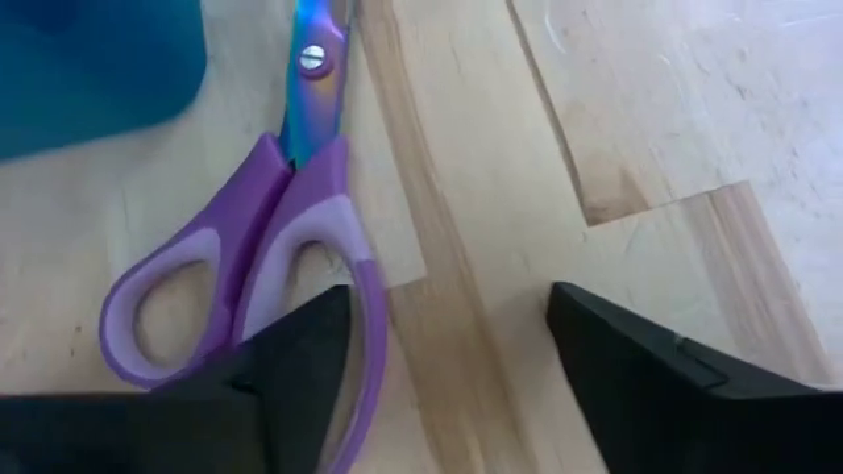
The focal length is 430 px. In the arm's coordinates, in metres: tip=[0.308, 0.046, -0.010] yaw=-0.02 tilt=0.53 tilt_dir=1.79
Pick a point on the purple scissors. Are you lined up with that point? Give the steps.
Purple scissors: at (279, 208)
Spot straight below the gripper: (461, 306)
Offset right in the picture ≈ -0.046 m
Offset up in the picture ≈ 0.024 m
Picture right, in the arm's axes = (cos(yaw), sin(yaw)) = (cos(-0.02), sin(-0.02)) = (1.000, -0.020)
Picture up, in the arm's axes = (-sin(yaw), cos(yaw)) = (0.020, 1.000)
Move = offset right * picture right + offset up * picture up = -0.046 * (1.000, -0.020) + 0.024 * (0.020, 1.000) = (-0.046, 0.025) m
Target = tip + move = (0.308, 0.046) + (-0.046, 0.025) = (0.262, 0.071) m
Length of the move = sqrt((-0.046)^2 + 0.025^2) = 0.052 m
Lined up (within 0.02 m)? 0.052 >= 0.02, so no
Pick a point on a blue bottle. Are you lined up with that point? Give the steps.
Blue bottle: at (103, 57)
Spot straight below the gripper: (461, 306)
Offset right in the picture ≈ -0.076 m
Offset up in the picture ≈ 0.053 m
Picture right, in the arm's axes = (cos(yaw), sin(yaw)) = (cos(-0.02), sin(-0.02)) = (1.000, -0.020)
Picture up, in the arm's axes = (-sin(yaw), cos(yaw)) = (0.020, 1.000)
Move = offset right * picture right + offset up * picture up = -0.076 * (1.000, -0.020) + 0.053 * (0.020, 1.000) = (-0.075, 0.055) m
Target = tip + move = (0.308, 0.046) + (-0.075, 0.055) = (0.233, 0.101) m
Length of the move = sqrt((-0.075)^2 + 0.055^2) = 0.093 m
Lined up (within 0.02 m)? 0.093 >= 0.02, so no
